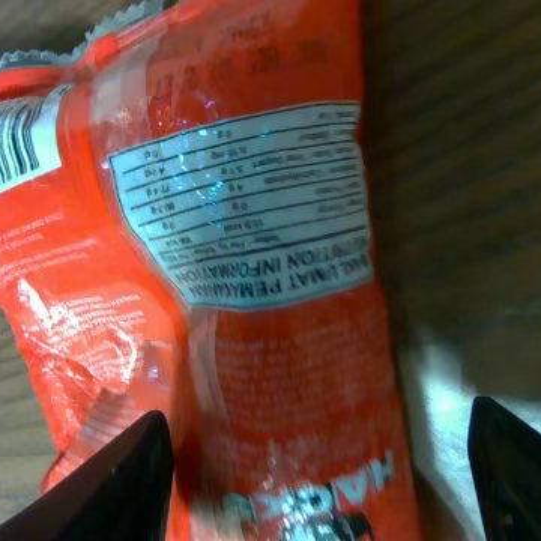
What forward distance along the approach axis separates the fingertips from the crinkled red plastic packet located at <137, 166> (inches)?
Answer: 0.3 inches.
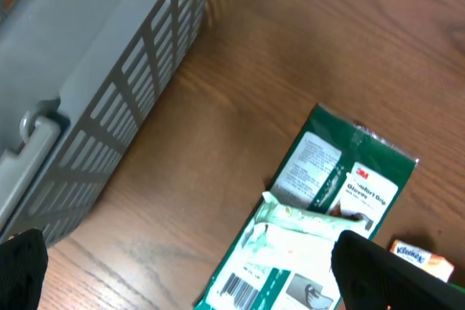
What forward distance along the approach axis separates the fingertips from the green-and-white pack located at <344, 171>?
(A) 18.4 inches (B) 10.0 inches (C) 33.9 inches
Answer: (B)
